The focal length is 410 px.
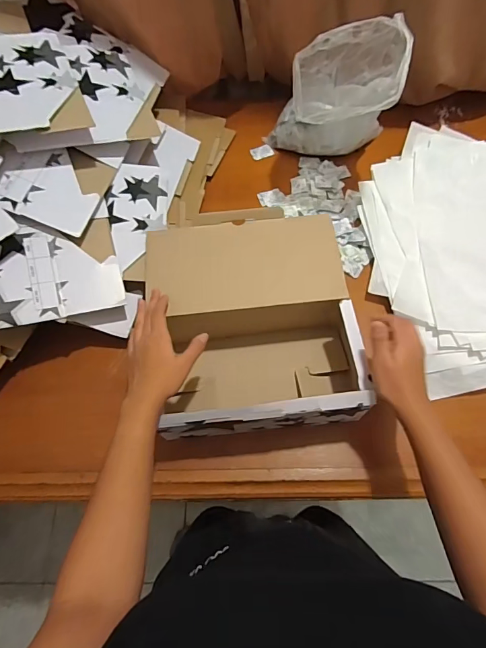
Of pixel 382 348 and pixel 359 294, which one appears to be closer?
pixel 382 348

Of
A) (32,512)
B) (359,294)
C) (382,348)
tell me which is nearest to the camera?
(382,348)

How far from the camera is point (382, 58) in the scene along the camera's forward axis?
569 millimetres

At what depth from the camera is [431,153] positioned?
713mm

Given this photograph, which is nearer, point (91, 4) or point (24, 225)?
point (24, 225)

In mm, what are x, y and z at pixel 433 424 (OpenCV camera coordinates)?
(198, 105, 422)

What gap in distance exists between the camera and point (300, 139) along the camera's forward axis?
75.2 centimetres

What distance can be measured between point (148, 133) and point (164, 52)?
236 millimetres

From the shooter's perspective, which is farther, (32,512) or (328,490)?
(32,512)

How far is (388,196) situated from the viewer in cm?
69.4

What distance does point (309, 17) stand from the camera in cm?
70.2

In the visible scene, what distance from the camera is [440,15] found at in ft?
2.06

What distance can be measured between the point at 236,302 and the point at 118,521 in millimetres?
321

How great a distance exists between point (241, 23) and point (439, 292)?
54.9cm

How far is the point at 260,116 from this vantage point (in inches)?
33.66

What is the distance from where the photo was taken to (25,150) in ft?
1.94

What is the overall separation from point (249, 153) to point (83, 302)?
0.45 metres

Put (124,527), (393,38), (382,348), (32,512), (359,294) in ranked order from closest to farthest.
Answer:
(124,527) → (382,348) → (393,38) → (359,294) → (32,512)

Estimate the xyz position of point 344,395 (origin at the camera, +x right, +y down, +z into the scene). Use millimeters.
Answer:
(124, 86, 492)

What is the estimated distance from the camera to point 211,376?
1.987 feet

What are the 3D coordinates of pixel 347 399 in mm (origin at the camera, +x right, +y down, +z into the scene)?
(127, 92, 491)

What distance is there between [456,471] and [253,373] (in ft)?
0.97

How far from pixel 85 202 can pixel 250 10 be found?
432 millimetres
